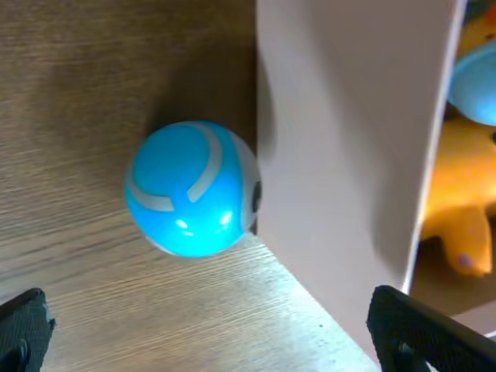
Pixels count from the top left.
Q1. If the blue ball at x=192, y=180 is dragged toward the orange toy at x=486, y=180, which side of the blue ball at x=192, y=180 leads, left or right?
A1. right

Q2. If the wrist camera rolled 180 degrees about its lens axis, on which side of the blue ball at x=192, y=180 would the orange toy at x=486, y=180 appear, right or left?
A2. left

